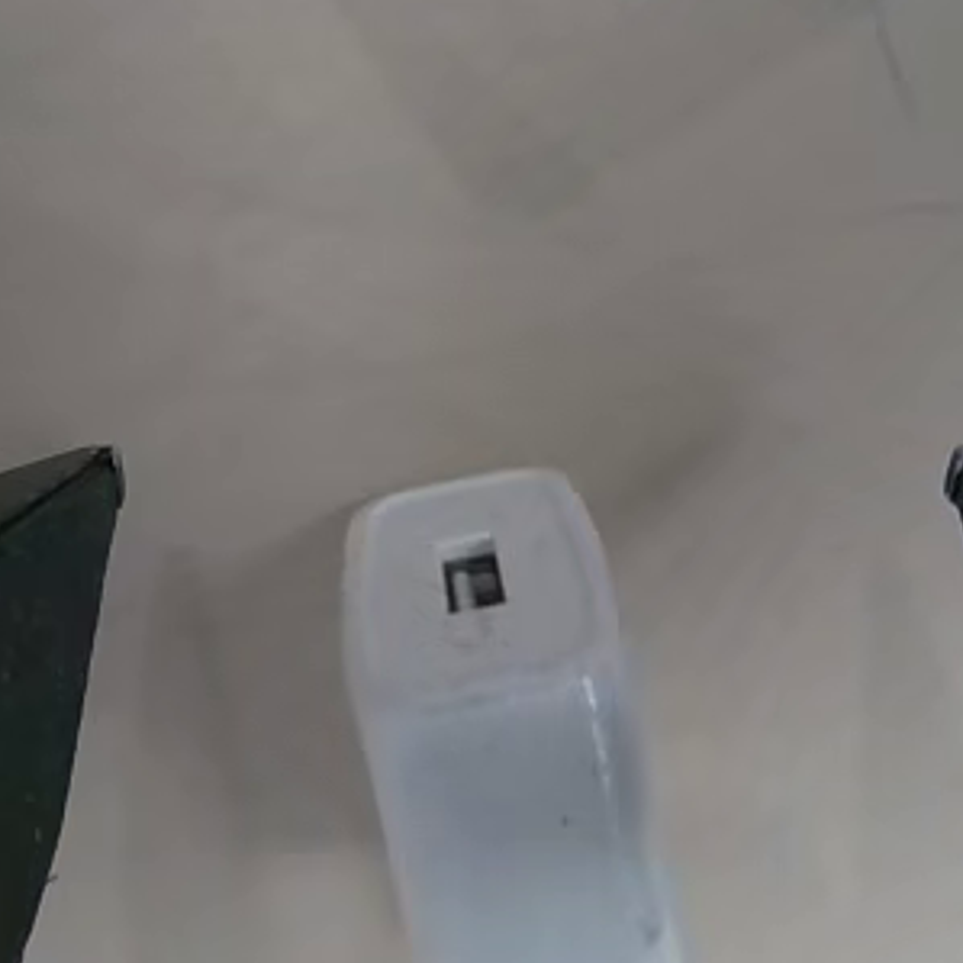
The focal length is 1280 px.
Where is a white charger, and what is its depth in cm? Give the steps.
Pixel: (516, 781)
Endpoints: (385, 830), (644, 779)
Apparent size = √((644 − 385)² + (830 − 779)²) = 264 px
Physical size ≈ 1.9 cm
Depth = focal length × physical size / apparent size = 1280 × 1.9 / 264 = 9.2 cm
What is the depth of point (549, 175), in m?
0.111
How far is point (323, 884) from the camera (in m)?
0.129
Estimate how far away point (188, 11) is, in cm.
10.3
